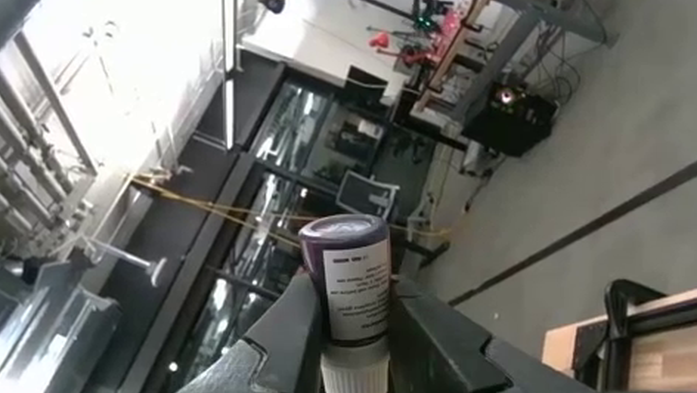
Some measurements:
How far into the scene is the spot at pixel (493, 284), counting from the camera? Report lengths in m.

3.314 meters

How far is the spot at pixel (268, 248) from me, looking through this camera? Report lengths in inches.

180.9 inches

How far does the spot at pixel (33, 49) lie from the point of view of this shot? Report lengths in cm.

242.8 centimeters

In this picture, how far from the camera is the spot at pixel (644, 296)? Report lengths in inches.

23.9 inches

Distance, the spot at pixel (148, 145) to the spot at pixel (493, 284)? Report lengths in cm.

288.0 centimeters

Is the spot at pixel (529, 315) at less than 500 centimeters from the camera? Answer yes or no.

yes

